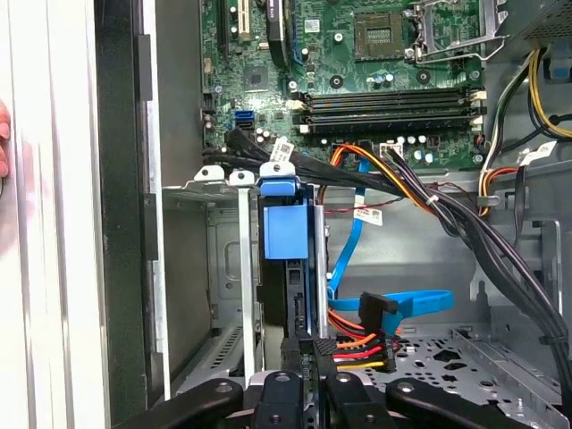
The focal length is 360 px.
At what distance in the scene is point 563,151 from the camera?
0.311m

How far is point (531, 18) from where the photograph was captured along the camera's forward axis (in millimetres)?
249

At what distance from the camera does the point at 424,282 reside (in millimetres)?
325

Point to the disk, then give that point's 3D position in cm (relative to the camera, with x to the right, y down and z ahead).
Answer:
[286, 269], at (0.1, 2.6, 18.0)

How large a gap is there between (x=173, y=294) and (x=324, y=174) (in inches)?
5.14

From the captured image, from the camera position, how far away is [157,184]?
16.9 cm

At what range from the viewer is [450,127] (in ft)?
1.003

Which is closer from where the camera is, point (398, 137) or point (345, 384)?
point (345, 384)

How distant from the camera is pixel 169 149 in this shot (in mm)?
227

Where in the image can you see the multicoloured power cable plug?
(349,349)

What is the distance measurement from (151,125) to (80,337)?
0.282 meters

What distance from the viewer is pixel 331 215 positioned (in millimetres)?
331

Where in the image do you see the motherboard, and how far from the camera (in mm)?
(375, 80), 306 mm

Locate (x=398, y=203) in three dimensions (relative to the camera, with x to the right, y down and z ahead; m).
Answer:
(0.105, -0.014, 0.327)

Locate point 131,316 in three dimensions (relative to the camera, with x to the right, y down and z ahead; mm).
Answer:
(-71, 46, 164)

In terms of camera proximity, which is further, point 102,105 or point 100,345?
point 100,345

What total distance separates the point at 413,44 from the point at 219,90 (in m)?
0.175

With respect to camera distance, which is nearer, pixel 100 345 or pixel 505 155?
pixel 505 155

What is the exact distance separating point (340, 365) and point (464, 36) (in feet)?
0.965

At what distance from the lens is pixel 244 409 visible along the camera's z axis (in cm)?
10.1
